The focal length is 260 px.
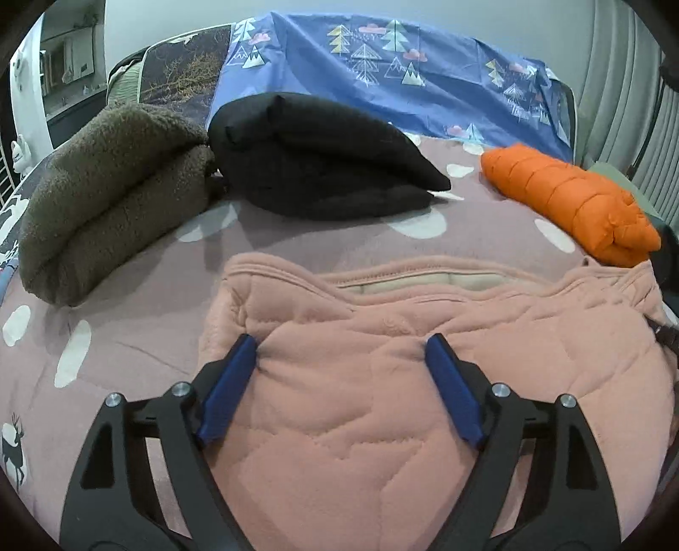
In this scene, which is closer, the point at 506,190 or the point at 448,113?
the point at 506,190

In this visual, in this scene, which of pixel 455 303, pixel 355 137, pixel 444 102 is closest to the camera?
pixel 455 303

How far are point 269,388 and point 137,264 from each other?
19.3 centimetres

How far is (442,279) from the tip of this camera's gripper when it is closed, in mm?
76

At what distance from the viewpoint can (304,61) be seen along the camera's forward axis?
2.280 feet

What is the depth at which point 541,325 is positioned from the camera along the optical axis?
124mm

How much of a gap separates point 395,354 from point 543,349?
8.9cm

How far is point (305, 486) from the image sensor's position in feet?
0.226

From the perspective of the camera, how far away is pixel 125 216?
7.00 inches

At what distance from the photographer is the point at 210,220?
229mm

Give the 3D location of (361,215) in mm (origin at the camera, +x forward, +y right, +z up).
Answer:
(229, 19, 48)

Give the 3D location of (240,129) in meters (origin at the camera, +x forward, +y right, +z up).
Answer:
(0.159, -0.072, 0.100)

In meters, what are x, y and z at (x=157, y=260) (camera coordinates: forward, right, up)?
(0.195, -0.166, 0.008)

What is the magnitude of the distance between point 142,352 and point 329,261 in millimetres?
157

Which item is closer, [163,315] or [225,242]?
[163,315]

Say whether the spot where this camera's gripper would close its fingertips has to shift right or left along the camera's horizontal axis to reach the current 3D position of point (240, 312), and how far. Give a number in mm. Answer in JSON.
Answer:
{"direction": "left", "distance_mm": 51}

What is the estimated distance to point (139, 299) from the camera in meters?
0.166

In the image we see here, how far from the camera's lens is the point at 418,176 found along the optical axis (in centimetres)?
25.1

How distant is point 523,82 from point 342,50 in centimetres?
73.3

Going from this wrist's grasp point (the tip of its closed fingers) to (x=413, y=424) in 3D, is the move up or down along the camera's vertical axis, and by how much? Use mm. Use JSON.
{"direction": "down", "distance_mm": 26}

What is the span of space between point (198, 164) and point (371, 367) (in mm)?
229

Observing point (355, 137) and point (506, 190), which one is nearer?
point (355, 137)

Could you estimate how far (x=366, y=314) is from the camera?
0.132 metres

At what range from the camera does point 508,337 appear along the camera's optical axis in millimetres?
120

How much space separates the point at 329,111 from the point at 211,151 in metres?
0.129

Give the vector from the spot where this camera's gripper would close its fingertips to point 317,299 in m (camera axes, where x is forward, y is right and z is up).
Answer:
(0.000, -0.011, 0.019)

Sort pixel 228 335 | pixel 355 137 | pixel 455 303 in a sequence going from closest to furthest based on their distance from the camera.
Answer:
pixel 228 335 → pixel 455 303 → pixel 355 137
